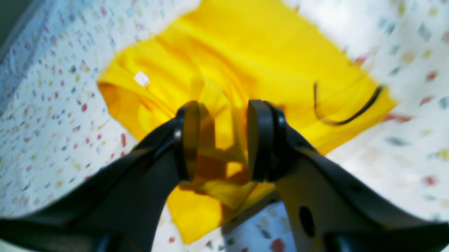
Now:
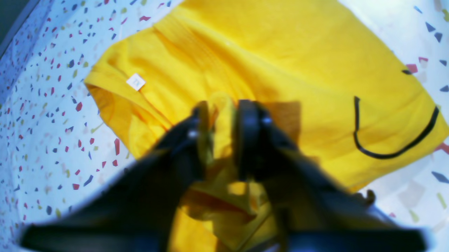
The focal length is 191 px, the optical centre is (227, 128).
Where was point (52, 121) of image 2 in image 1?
[59, 122]
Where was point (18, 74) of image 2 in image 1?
[18, 82]
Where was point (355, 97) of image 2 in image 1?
[314, 81]
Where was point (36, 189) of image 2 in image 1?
[47, 186]
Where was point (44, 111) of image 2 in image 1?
[49, 114]
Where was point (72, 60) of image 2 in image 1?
[73, 66]
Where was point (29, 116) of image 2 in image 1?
[34, 119]
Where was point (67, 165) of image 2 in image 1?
[76, 160]
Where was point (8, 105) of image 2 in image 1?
[10, 112]
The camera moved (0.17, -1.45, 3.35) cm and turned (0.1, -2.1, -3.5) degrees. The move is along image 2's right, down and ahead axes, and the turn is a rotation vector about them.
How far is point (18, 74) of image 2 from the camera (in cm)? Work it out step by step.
Same point in image 1: (18, 82)
Lens distortion: too large to triangulate
Depth ≈ 35.8 cm
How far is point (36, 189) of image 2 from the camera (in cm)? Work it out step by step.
Same point in image 1: (47, 186)
Lens distortion: small
With the camera's turn undone = (47, 186) rotated by (-0.1, 2.1, 3.5) degrees = (57, 174)
Parallax in x = 57 - 36 = 21 px
Pixels from centre = 57 - 227 = -170 px
Depth = (focal length · move right - pixels from centre · move ahead) / parallax = (191 · 0.17 - (-170) · 3.35) / 21 = (32.47 - (-569.5)) / 21 = 601.97 / 21 = 28.7 cm
